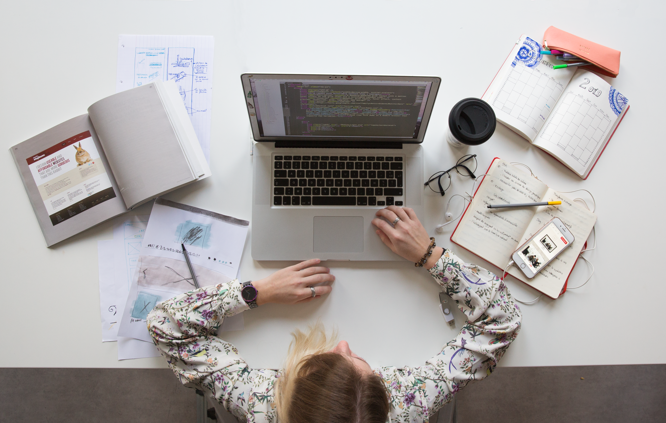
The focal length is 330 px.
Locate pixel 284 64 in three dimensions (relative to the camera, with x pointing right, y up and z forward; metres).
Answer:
(-0.14, 0.43, 0.96)

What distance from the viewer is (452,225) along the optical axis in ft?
3.01

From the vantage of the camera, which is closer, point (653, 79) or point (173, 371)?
point (173, 371)

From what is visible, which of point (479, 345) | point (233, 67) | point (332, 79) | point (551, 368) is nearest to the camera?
point (332, 79)

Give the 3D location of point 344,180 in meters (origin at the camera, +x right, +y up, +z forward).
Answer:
(0.03, 0.09, 0.89)

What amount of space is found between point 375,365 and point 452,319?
0.24 meters

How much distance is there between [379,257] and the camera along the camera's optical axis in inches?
34.7

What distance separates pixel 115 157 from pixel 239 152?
0.32 m

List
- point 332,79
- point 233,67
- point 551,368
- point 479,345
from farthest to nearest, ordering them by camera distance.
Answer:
point 551,368, point 233,67, point 479,345, point 332,79

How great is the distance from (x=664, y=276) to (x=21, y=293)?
1.77 metres

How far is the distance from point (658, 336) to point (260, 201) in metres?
1.14

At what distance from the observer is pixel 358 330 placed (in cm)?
87

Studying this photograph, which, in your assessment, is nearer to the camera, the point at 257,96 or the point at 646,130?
the point at 257,96

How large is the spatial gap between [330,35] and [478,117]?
0.49 m

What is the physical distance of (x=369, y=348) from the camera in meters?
0.86

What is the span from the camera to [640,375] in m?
1.43

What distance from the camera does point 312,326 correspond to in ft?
2.84

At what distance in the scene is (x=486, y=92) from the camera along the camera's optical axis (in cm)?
95

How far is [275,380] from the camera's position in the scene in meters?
0.78

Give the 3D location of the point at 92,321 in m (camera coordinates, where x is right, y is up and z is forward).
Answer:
(-0.64, -0.29, 0.87)

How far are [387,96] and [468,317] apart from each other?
1.93 feet

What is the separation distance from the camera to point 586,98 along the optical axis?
0.93m

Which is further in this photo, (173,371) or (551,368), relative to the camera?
(551,368)
